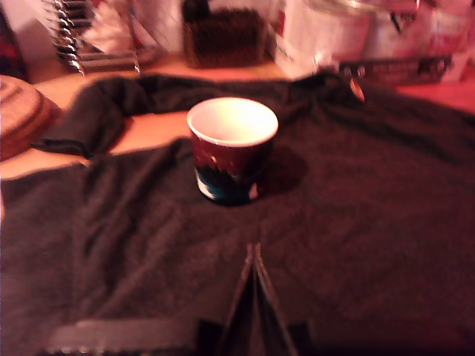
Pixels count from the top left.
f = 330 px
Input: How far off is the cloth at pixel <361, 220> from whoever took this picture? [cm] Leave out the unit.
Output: 32.1
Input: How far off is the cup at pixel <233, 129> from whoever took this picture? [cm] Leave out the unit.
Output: 34.6
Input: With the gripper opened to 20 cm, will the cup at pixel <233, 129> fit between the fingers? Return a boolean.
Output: true
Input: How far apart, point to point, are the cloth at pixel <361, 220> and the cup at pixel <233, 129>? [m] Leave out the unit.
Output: 0.155
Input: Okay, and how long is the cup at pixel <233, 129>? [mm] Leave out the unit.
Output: 106
